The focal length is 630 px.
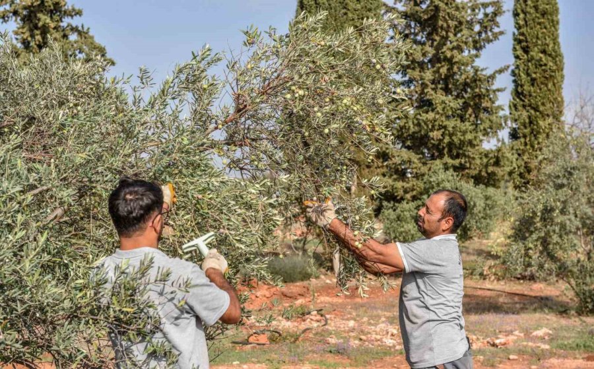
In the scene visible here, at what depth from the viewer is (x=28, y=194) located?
3375 mm

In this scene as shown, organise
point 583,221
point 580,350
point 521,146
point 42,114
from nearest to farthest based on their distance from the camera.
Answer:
point 42,114, point 580,350, point 583,221, point 521,146

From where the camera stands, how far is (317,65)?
483 centimetres

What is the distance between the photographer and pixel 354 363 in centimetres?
1204

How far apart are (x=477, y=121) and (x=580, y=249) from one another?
35.1ft

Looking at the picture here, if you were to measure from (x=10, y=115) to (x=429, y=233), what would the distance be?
3250 mm

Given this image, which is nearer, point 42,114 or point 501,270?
point 42,114

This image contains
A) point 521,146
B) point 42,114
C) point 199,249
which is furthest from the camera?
point 521,146

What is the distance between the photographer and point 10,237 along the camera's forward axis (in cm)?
305

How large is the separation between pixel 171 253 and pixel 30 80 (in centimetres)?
175

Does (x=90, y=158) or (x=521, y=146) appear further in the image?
(x=521, y=146)

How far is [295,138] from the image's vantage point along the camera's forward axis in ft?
16.4

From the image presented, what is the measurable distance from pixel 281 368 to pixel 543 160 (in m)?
11.4

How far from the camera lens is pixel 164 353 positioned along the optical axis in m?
3.14

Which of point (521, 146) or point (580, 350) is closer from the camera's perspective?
point (580, 350)

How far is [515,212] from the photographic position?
16500 millimetres

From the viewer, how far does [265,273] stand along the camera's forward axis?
4.48m

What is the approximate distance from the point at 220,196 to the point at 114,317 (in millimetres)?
1244

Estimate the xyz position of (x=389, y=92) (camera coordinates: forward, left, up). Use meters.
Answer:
(5.25, -0.77, 0.77)

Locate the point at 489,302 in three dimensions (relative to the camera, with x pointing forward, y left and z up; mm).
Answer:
(19578, -6008, -3689)

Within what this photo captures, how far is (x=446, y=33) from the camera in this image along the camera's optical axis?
82.6 ft

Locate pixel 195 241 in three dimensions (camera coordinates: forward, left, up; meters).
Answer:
(3.52, 0.57, -0.32)

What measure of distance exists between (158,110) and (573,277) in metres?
14.6
